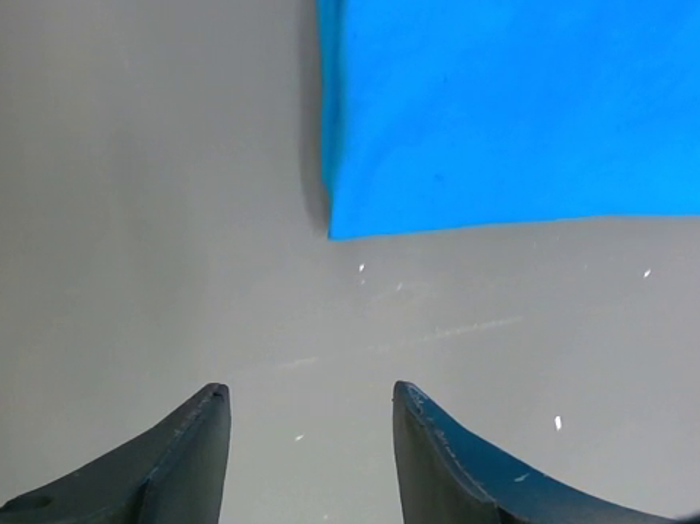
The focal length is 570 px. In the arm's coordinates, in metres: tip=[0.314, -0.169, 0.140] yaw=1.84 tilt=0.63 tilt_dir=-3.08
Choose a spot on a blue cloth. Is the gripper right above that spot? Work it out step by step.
Blue cloth: pixel (494, 98)
Where the gripper would land: (275, 298)
Offset right in the image ≈ 0.096 m
Offset up in the image ≈ 0.088 m
Image right, in the arm's axes = (cos(yaw), sin(yaw)) = (cos(1.84), sin(1.84)) = (-0.266, 0.964)
Image up, in the arm's axes = (-sin(yaw), cos(yaw)) = (-0.964, -0.266)
Move = offset right × image right + offset up × image up = 0.096 × (-0.266, 0.964) + 0.088 × (-0.964, -0.266) = (-0.110, 0.069) m
Target = tip + move = (0.314, -0.169) + (-0.110, 0.069) = (0.204, -0.100) m
Length of the move = √((-0.110)² + 0.069²) = 0.130 m
Lined up (within 0.02 m)? 0.130 ≥ 0.02, so no
